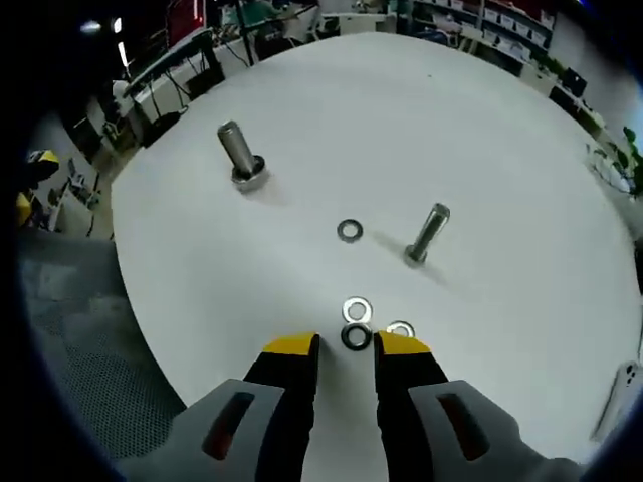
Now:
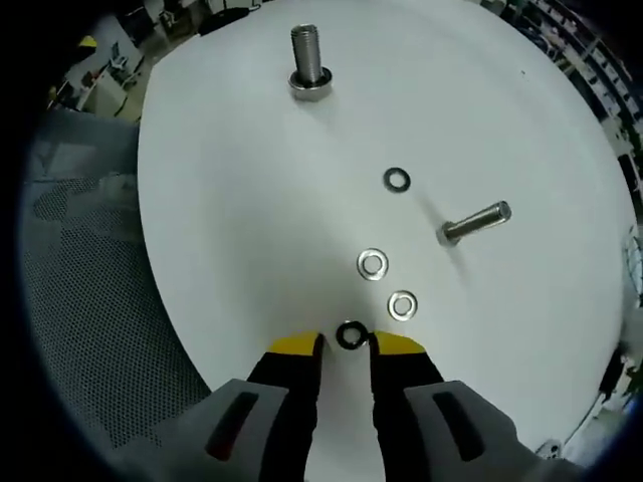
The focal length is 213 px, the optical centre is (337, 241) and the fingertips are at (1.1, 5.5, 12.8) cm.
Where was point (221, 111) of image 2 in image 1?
[181, 220]
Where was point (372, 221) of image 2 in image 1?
[341, 274]
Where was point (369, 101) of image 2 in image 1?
[303, 171]
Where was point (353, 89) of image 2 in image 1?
[287, 165]
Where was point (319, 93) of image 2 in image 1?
[260, 180]
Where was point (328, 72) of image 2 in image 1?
[260, 158]
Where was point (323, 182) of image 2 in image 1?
[287, 256]
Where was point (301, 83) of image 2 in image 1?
[242, 176]
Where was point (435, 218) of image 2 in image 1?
[396, 247]
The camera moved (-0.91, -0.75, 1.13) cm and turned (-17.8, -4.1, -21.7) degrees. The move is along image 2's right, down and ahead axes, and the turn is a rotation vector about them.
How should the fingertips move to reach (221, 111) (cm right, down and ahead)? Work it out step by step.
In image 1: (181, 220)
Lens distortion: too large to triangulate
Estimated depth ≈ 15.4 cm
Right of the camera ≈ -11.1 cm
Down from the camera ≈ -12.4 cm
From the fingertips = (right, down, depth) − fingertips = (-11.1, -12.4, 15.4) − (1.1, 5.5, 12.8) = (-12.2, -17.9, 2.6) cm
Would the fingertips close on that exact spot? no
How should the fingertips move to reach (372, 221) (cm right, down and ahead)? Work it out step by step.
In image 1: (341, 274)
Lens distortion: small
With the camera's turn undone = (341, 274) rotated by (17.8, 4.1, 21.7) degrees = (356, 211)
Parallax in x = 356 − 372 = -16 px
Pixels from centre = 356 − 337 = 19 px
Depth = (focal length × move right − pixels from centre × move ahead) ÷ parallax = (213 × (-0.91) − 19 × 1.13) ÷ (-16) = (-193.83 − 21.47) ÷ (-16) = -215.3 ÷ (-16) = 13.5 cm
Right of the camera = (x − centre x) × depth ÷ focal length = (372 − 337) × 13.5 ÷ 213 = 2.2 cm
Down from the camera = (y − centre y) × depth ÷ focal length = (221 − 241) × 13.5 ÷ 213 = -1.3 cm
From the fingertips = (right, down, depth) − fingertips = (2.2, -1.3, 13.5) − (1.1, 5.5, 12.8) = (1.1, -6.8, 0.7) cm
Would the fingertips close on that exact spot? no
